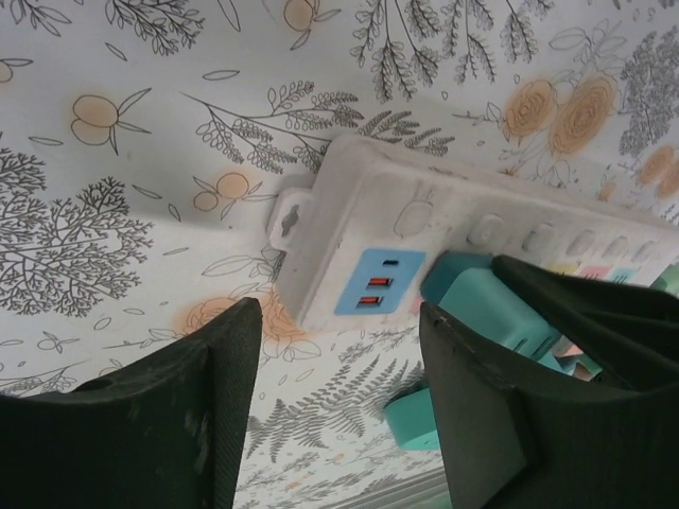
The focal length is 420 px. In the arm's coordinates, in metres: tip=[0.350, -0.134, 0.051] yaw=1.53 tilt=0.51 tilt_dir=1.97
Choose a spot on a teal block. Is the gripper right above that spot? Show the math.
Teal block: pixel (477, 299)
Spot straight below the gripper: (323, 286)
Error right in the image ~ 0.052 m
Error up in the image ~ -0.007 m
Image right, in the arm's axes = (cos(yaw), sin(yaw)) = (cos(1.53), sin(1.53)) = (0.041, 0.999)
Image up, in the arm's axes = (-sin(yaw), cos(yaw)) = (-0.999, 0.041)
Move = error right * image right + error up * image up = 0.052 * (0.041, 0.999) + (-0.007) * (-0.999, 0.041) = (0.009, 0.052) m
Goal = tip + move = (0.350, -0.134) + (0.009, 0.052) = (0.359, -0.082) m
Distance to move = sqrt(0.009**2 + 0.052**2) = 0.053 m
Lined up (within 0.02 m)? 0.053 >= 0.02, so no
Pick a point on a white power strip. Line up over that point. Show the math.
White power strip: pixel (387, 207)
Spot straight below the gripper: (323, 286)
Error right in the image ~ 0.025 m
Error up in the image ~ 0.029 m
Image right, in the arm's axes = (cos(yaw), sin(yaw)) = (cos(1.53), sin(1.53)) = (0.041, 0.999)
Image up, in the arm's axes = (-sin(yaw), cos(yaw)) = (-0.999, 0.041)
Move = error right * image right + error up * image up = 0.025 * (0.041, 0.999) + 0.029 * (-0.999, 0.041) = (-0.028, 0.026) m
Goal = tip + move = (0.350, -0.134) + (-0.028, 0.026) = (0.322, -0.108) m
Distance to move = sqrt((-0.028)**2 + 0.026**2) = 0.038 m
Lined up to begin with (within 0.02 m)? 0.038 >= 0.02, so no
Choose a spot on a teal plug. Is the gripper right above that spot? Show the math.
Teal plug: pixel (411, 421)
Spot straight below the gripper: (323, 286)
Error right in the image ~ 0.073 m
Error up in the image ~ -0.181 m
Image right, in the arm's axes = (cos(yaw), sin(yaw)) = (cos(1.53), sin(1.53)) = (0.041, 0.999)
Image up, in the arm's axes = (-sin(yaw), cos(yaw)) = (-0.999, 0.041)
Move = error right * image right + error up * image up = 0.073 * (0.041, 0.999) + (-0.181) * (-0.999, 0.041) = (0.184, 0.066) m
Goal = tip + move = (0.350, -0.134) + (0.184, 0.066) = (0.534, -0.068) m
Distance to move = sqrt(0.184**2 + 0.066**2) = 0.195 m
Lined up (within 0.02 m)? 0.195 >= 0.02, so no
